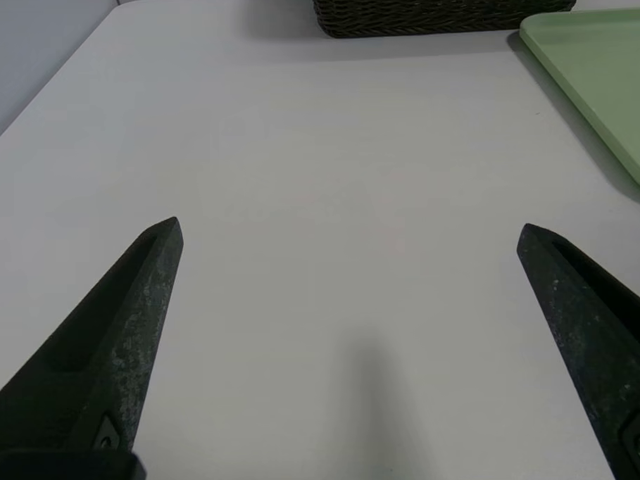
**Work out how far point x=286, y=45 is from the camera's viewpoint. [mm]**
435 mm

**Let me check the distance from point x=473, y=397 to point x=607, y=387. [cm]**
9.7 cm

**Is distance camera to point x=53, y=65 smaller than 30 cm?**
No

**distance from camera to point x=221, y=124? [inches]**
13.3 in

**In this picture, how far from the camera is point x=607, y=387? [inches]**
3.4 in

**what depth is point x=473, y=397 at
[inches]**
7.0 in

